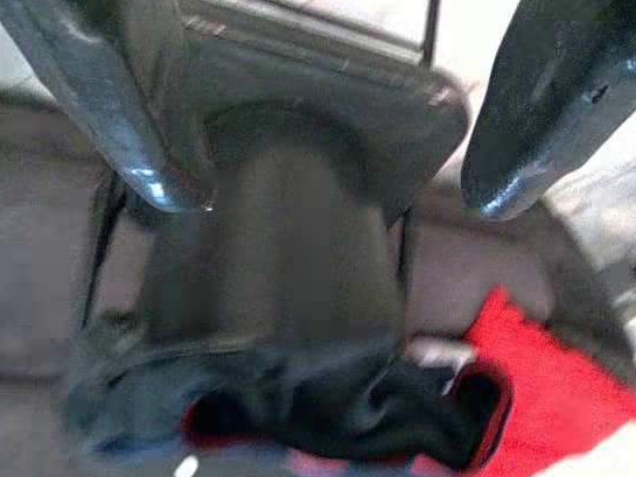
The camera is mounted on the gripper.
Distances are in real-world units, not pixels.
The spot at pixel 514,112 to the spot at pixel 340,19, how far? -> 83.9 cm
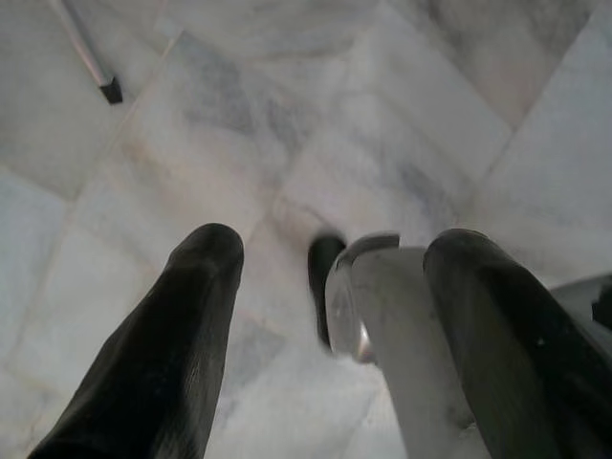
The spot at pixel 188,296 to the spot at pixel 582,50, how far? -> 81.8 cm
